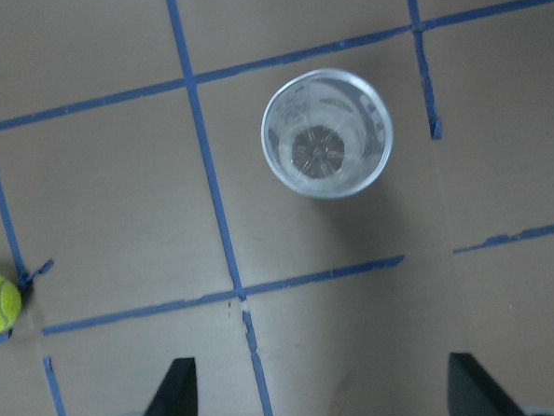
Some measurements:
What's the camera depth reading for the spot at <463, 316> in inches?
Estimated at 18.3 in.

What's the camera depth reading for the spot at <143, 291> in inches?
Estimated at 19.2 in.

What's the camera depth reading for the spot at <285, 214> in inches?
Estimated at 18.5 in.

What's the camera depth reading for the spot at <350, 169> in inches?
Estimated at 18.1 in.

